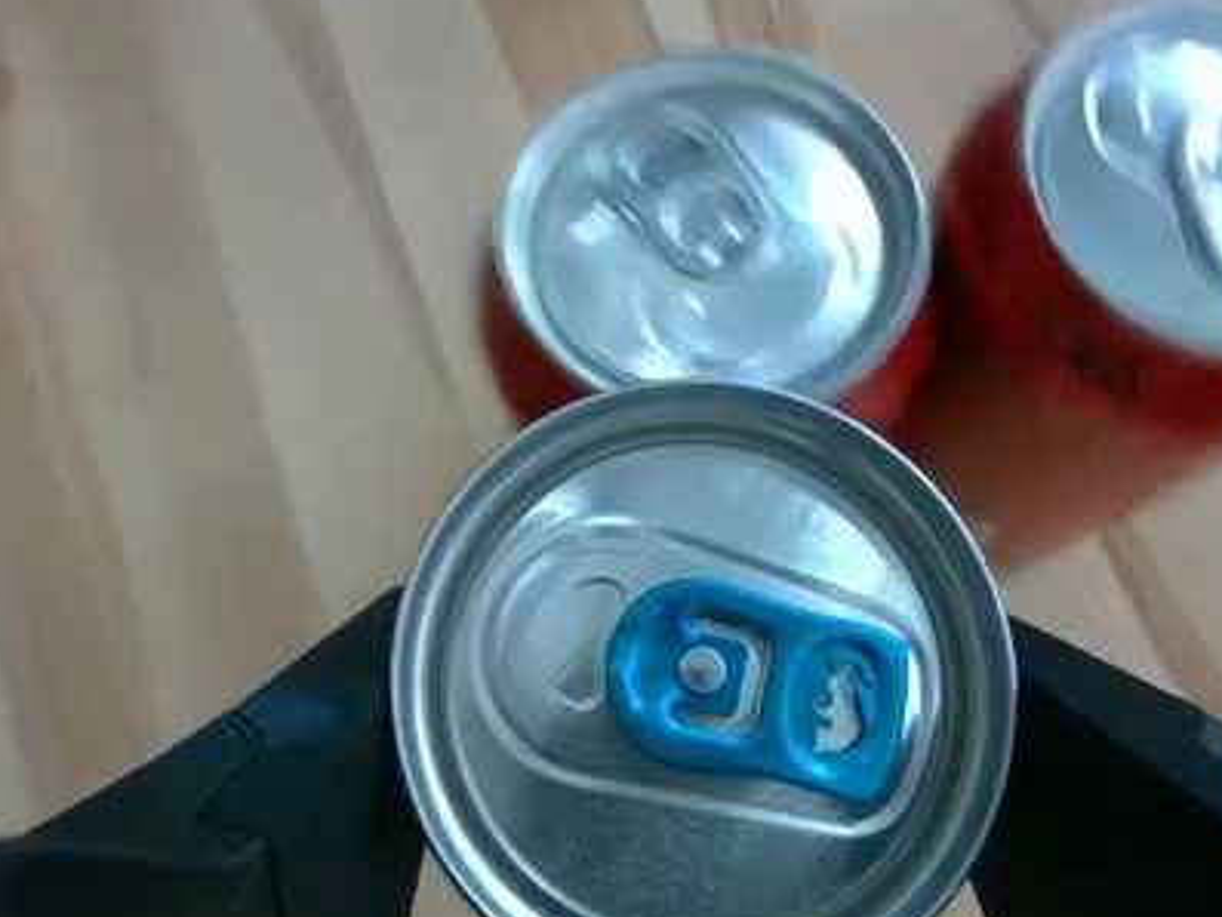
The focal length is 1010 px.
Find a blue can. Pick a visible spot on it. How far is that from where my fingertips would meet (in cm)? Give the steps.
Where the fingertips would meet: pixel (709, 646), depth ≈ 10.9 cm
Blue can: pixel (700, 733), depth ≈ 8.1 cm
Forward = object depth - fingertip depth = 8.1 - 10.9 = -2.8 cm
Right of the fingertips ≈ -0.3 cm
Down from the fingertips ≈ 0.2 cm
Total distance = √(forward² + right² + down²) = √((-2.8)² + (-0.3)² + 0.2²) = 2.8 cm
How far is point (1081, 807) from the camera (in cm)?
7.4
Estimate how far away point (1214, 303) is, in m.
0.123
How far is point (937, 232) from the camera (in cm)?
14.5
